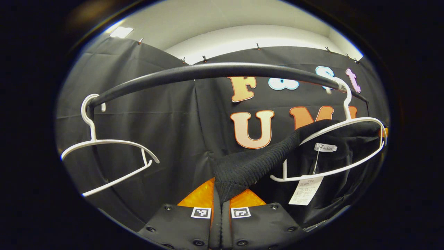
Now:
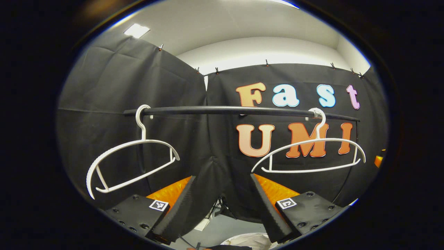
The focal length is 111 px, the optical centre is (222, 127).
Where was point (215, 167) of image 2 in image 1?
[212, 163]
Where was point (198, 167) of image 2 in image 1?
[193, 165]
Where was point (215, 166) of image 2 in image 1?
[212, 163]
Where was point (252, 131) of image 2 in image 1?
[248, 120]
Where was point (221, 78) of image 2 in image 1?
hidden
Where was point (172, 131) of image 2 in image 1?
[157, 127]
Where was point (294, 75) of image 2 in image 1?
[289, 57]
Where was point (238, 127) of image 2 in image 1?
[232, 116]
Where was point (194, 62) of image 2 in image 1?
[181, 54]
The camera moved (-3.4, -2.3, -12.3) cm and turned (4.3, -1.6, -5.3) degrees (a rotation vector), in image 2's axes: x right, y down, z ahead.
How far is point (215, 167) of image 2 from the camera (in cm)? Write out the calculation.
Match in image 1: (212, 163)
Lens distortion: too large to triangulate
Depth ≈ 108.7 cm
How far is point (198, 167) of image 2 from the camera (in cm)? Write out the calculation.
Match in image 1: (193, 165)
Lens distortion: too large to triangulate
Depth ≈ 94.5 cm
